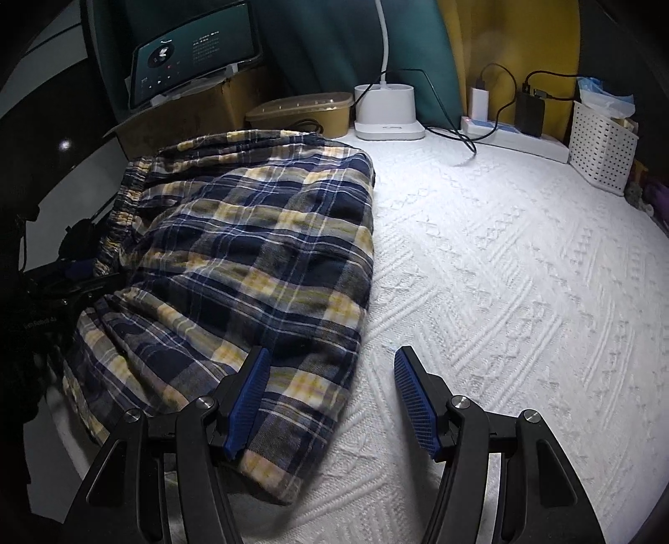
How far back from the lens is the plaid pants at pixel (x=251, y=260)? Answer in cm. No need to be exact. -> Close to 13 centimetres.
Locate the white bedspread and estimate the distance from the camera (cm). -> (x=501, y=271), 15 centimetres
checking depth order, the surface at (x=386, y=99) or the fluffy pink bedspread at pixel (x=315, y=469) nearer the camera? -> I don't see any fluffy pink bedspread in this image.
